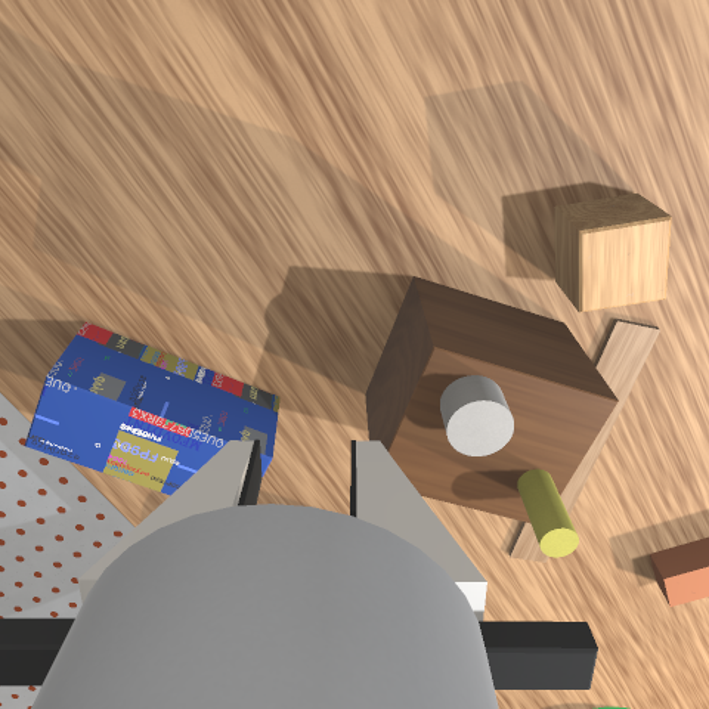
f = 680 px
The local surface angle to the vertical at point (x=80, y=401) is 90 deg.
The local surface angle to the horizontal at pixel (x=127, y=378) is 90 deg.
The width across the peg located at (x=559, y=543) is 13 millimeters.
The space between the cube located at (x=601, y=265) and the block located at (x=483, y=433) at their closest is 17 millimeters.
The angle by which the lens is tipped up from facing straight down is 29 deg.
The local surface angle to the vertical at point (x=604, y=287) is 90 deg.
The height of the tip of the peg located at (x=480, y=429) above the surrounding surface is 16 millimeters.
